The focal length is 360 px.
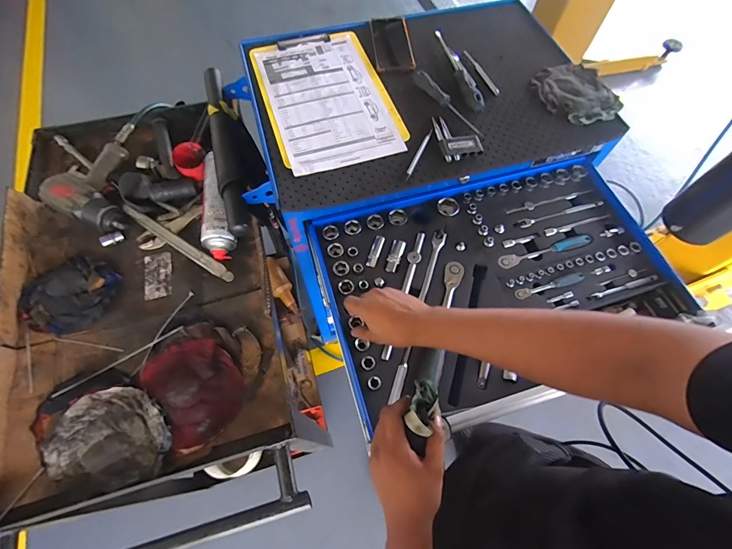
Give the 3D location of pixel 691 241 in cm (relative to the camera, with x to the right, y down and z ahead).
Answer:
(102.3, -10.2, 112.9)

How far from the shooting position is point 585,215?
27.73 inches

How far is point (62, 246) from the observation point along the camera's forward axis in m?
0.718

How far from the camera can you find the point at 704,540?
0.663 ft

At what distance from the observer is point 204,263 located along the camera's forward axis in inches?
27.05

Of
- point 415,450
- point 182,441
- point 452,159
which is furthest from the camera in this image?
point 452,159

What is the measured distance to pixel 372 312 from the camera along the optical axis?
51.0cm

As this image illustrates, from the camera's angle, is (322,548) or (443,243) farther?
(322,548)

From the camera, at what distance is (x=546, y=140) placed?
2.193ft

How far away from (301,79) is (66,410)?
70.6cm

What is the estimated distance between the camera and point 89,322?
64.3 centimetres

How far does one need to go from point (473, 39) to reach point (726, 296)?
1.356 metres

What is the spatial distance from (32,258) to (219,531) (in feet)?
2.031

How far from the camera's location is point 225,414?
58.9cm

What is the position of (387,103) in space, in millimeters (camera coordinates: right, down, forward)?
(42, -337, 707)

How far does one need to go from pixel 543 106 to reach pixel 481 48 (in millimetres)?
194

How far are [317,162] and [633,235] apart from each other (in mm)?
599

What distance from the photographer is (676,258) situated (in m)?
1.334

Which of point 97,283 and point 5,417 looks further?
point 97,283

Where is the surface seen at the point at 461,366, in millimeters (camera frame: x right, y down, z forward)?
(150, 144, 564)

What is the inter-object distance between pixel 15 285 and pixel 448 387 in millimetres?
784

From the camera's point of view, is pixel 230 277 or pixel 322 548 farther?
pixel 322 548

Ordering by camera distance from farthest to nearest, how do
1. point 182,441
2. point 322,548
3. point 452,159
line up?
point 322,548 → point 452,159 → point 182,441
